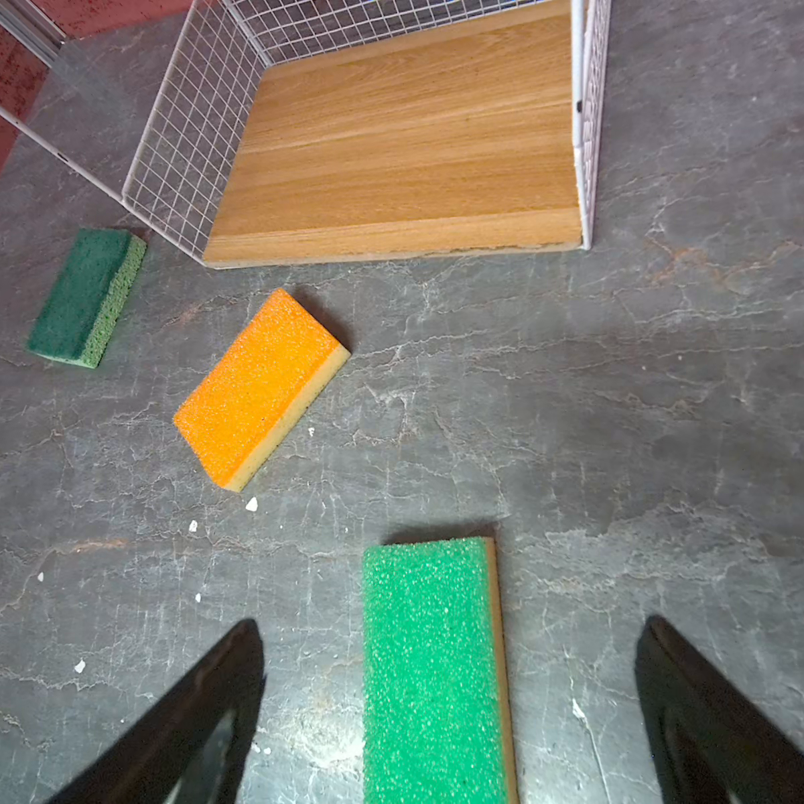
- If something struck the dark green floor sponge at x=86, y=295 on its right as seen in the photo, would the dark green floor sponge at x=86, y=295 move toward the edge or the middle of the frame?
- The edge.
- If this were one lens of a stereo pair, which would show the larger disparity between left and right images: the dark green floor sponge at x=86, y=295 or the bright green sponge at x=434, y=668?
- The bright green sponge.
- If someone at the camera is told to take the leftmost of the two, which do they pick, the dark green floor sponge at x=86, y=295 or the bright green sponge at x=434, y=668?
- The dark green floor sponge.
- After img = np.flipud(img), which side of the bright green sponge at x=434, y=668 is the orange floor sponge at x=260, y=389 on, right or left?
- Left.
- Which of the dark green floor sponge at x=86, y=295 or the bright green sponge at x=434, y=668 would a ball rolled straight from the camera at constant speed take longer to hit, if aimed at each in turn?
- The dark green floor sponge.
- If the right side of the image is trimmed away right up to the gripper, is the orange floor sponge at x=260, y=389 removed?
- No.
